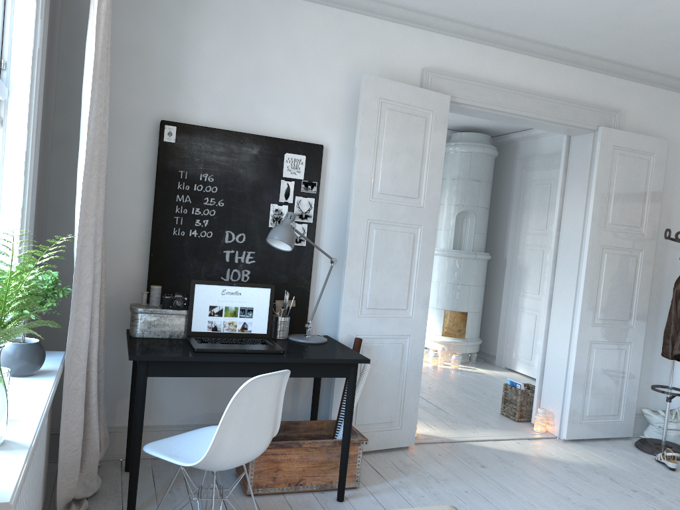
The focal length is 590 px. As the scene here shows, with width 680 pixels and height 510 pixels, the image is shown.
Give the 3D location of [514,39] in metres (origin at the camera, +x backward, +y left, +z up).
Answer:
(-3.95, -1.17, 1.52)

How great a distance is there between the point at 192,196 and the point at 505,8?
2170 millimetres

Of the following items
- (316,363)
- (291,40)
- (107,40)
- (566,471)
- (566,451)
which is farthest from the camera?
(566,451)

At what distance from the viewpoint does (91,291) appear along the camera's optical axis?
2.50 meters

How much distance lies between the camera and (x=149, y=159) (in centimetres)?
328

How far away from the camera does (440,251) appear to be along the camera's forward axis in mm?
6948

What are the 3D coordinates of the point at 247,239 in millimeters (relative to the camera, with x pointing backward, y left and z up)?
(-3448, 543, 155)

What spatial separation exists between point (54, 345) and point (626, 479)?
355 centimetres

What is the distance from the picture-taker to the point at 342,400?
3.48 metres

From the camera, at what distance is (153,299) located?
10.1ft

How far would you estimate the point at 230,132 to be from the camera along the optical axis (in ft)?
11.0

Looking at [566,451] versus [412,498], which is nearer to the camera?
[412,498]

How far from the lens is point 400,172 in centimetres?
369

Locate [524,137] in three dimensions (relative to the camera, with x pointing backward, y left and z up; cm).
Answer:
(-695, -218, 152)

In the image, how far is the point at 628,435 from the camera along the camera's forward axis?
462cm

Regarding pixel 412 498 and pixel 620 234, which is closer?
pixel 412 498

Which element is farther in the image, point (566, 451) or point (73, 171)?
point (566, 451)

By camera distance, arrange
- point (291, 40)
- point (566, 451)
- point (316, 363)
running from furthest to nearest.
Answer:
point (566, 451)
point (291, 40)
point (316, 363)

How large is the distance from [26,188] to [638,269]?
4172 mm

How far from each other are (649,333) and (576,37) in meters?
2.40

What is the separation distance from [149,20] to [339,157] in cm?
131

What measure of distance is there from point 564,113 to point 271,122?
2.14 meters

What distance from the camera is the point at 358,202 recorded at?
356 cm
